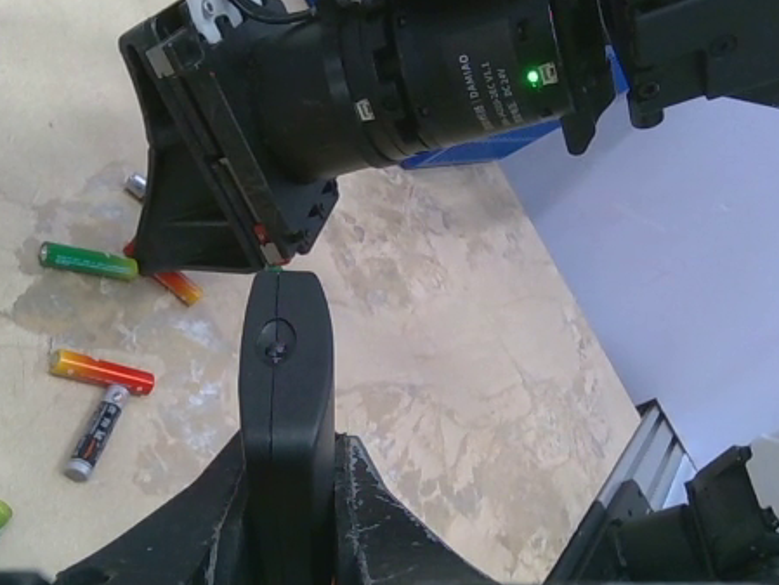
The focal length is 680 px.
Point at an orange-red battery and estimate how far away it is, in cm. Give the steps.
Location: (68, 363)
Edge pixels: (51, 360), (154, 386)
Span in the image = √((154 − 51)² + (386 − 360)²) = 106 px
True span ≈ 4.4 cm
Depth = focal length × true span / span in the image = 680 × 4.4 / 106 = 28.2 cm
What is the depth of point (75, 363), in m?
0.271
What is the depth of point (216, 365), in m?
0.335
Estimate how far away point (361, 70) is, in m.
0.216
